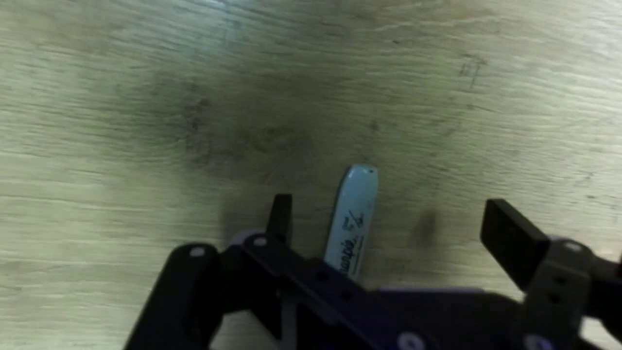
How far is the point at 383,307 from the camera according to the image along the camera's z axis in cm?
7.8

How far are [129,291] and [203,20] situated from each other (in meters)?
0.146

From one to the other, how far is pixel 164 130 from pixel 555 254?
0.164 m

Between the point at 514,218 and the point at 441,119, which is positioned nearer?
the point at 514,218

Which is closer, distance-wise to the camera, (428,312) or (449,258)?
(428,312)

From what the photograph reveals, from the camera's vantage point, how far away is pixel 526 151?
0.208 meters

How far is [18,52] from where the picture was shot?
14.9cm

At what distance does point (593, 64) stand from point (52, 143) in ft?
0.917

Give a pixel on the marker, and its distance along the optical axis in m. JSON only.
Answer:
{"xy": [354, 220], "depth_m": 0.195}

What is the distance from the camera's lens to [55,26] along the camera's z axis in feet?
0.488

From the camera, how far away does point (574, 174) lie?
0.720ft

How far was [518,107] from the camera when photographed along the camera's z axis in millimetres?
198

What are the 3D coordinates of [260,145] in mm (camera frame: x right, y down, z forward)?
(-27, -16, 180)

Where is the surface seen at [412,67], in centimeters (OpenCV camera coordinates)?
(5.0, -5.5, 18.0)

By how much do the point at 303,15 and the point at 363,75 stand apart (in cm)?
4.0

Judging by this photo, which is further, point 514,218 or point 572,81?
point 572,81

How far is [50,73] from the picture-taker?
0.505 ft

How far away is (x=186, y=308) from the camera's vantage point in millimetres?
85
